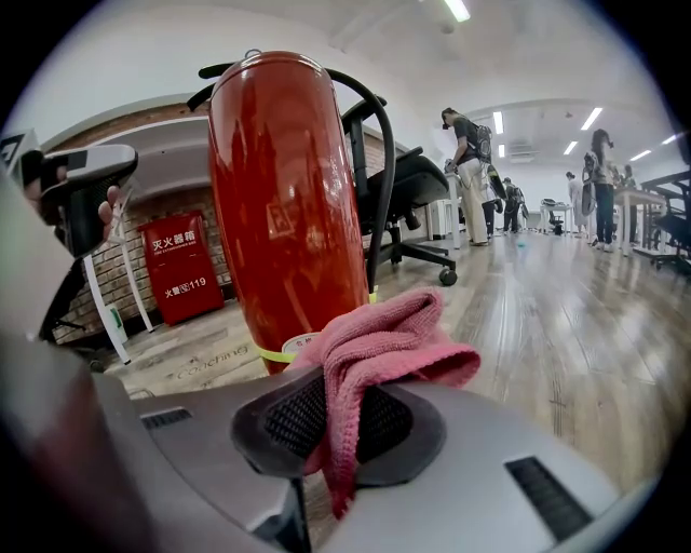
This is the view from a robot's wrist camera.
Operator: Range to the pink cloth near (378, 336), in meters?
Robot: about 0.094 meters
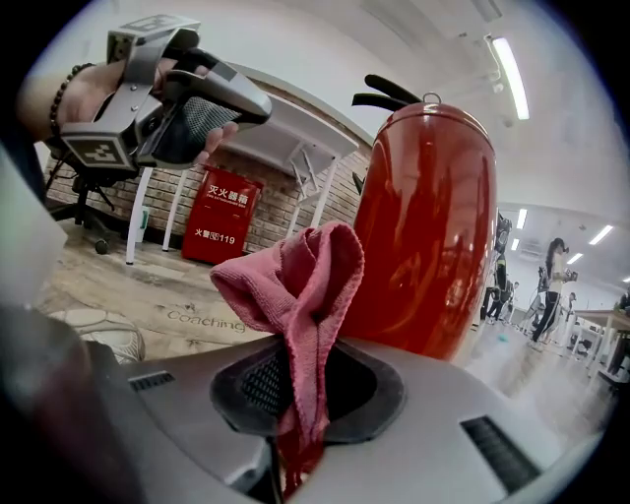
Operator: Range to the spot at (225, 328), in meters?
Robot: about 0.325 meters
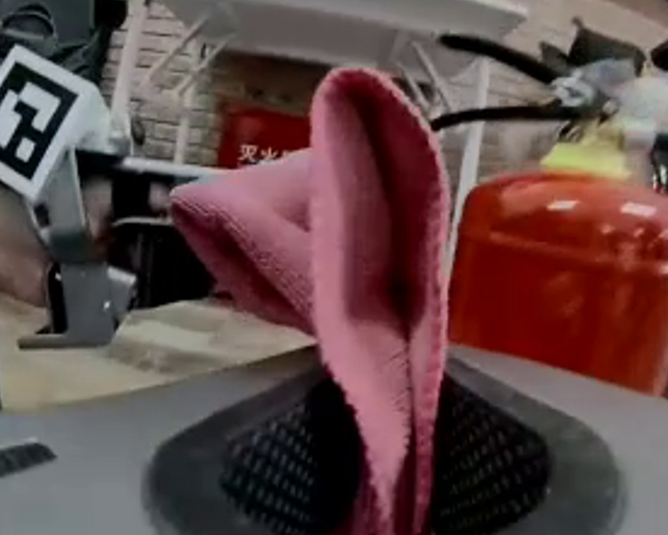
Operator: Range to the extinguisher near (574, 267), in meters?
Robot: about 0.122 meters
